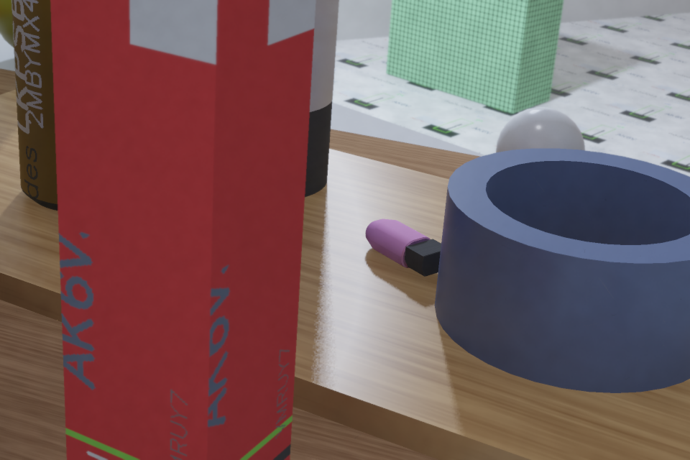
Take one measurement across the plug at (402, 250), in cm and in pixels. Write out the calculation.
Real size: about 1.5 cm
Opposite edges: (396, 262), (413, 229)
Size in the image = sqrt((413 - 396)^2 + (262 - 229)^2) = 37 px
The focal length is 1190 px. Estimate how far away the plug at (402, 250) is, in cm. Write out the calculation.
Distance = focal length * real size / size in the image = 1190 * 1.5 / 37 = 48.2 cm
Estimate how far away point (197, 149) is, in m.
0.25
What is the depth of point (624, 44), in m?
3.79
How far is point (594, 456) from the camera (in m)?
0.36
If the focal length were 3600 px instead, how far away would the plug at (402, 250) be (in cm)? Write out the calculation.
Distance = focal length * real size / size in the image = 3600 * 1.5 / 37 = 145.9 cm
